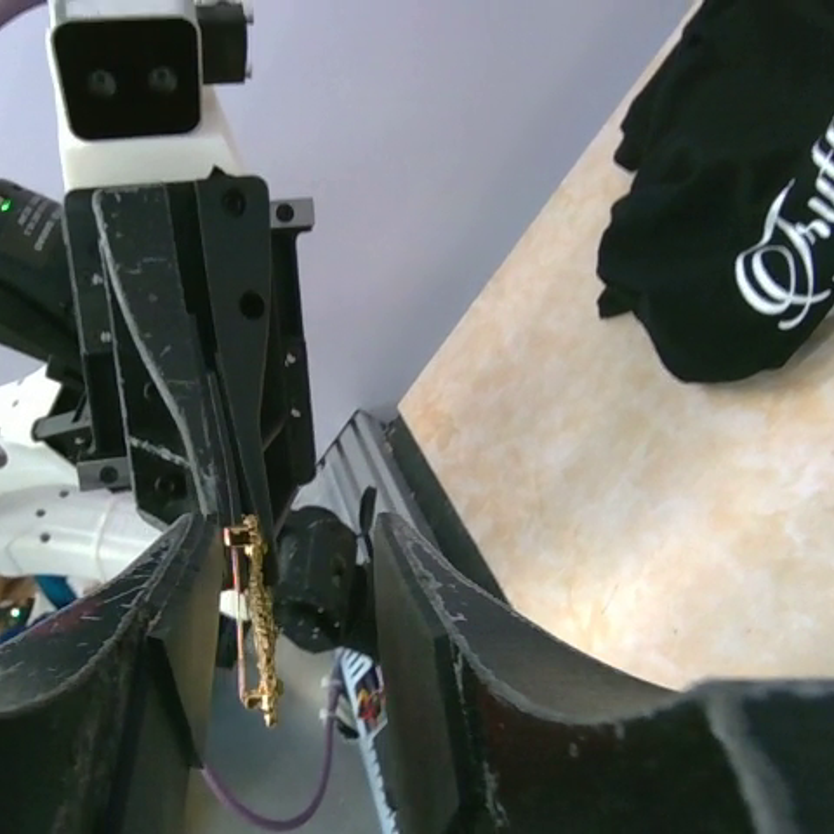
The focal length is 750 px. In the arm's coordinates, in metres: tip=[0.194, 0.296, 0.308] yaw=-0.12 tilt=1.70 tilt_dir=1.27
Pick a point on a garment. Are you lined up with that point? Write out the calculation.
Garment: pixel (791, 113)
Going straight down, the gripper lands: right of the picture
Error right in the picture ≈ 0.157 m, after correcting for the viewing angle (in raw pixels, the point is left of the landing spot)
Error up in the picture ≈ 0.324 m
Picture right, in the arm's axes = (cos(yaw), sin(yaw)) = (cos(-0.12), sin(-0.12)) = (0.993, -0.120)
Picture up, in the arm's axes = (-sin(yaw), cos(yaw)) = (0.120, 0.993)
Move = error right × picture right + error up × picture up = 0.157 × (0.993, -0.120) + 0.324 × (0.120, 0.993) = (0.195, 0.303) m
Goal = tip + move = (0.194, 0.296) + (0.195, 0.303) = (0.389, 0.599) m
Distance to move = √(0.195² + 0.303²) = 0.360 m
Lined up (within 0.02 m)? 0.360 ≥ 0.02, so no
